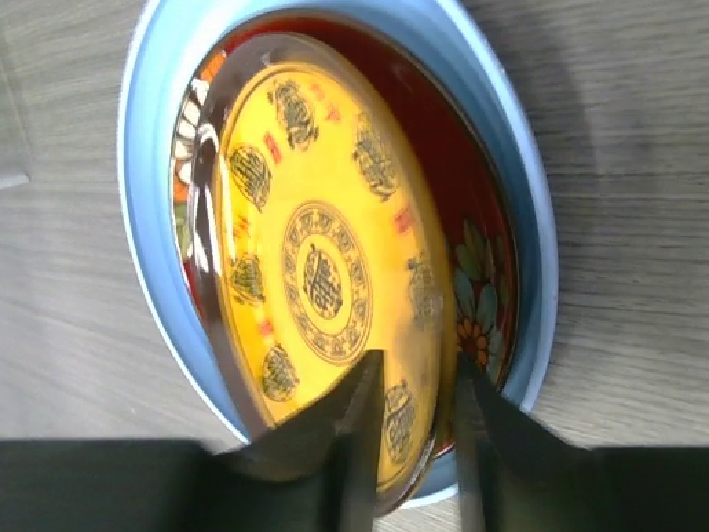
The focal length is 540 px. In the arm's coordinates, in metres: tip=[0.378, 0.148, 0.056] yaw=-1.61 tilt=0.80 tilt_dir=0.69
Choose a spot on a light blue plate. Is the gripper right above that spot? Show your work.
Light blue plate: at (198, 0)
Going straight down, the gripper lands at: (416, 360)
Gap right in the image: about -0.098 m
Gap up in the image: about 0.101 m
Image right, in the arm's axes = (cos(yaw), sin(yaw)) = (cos(-1.61), sin(-1.61)) = (-0.039, -0.999)
Image up, in the arm's axes = (-sin(yaw), cos(yaw)) = (0.999, -0.039)
Move = gap right * image right + gap up * image up = -0.098 * (-0.039, -0.999) + 0.101 * (0.999, -0.039) = (0.105, 0.094) m
Goal = tip + move = (0.378, 0.148) + (0.105, 0.094) = (0.483, 0.242) m
Length of the move = sqrt(0.105^2 + 0.094^2) = 0.141 m
Lined up (within 0.02 m)? 0.141 >= 0.02, so no
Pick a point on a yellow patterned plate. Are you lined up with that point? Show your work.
Yellow patterned plate: at (324, 269)
Going straight down, the gripper lands at: (416, 360)
Gap right in the image: about -0.042 m
Gap up in the image: about 0.017 m
Image right, in the arm's axes = (cos(yaw), sin(yaw)) = (cos(-1.61), sin(-1.61)) = (-0.039, -0.999)
Image up, in the arm's axes = (-sin(yaw), cos(yaw)) = (0.999, -0.039)
Move = gap right * image right + gap up * image up = -0.042 * (-0.039, -0.999) + 0.017 * (0.999, -0.039) = (0.019, 0.041) m
Goal = tip + move = (0.378, 0.148) + (0.019, 0.041) = (0.397, 0.189) m
Length of the move = sqrt(0.019^2 + 0.041^2) = 0.045 m
Lined up (within 0.02 m)? 0.045 >= 0.02, so no
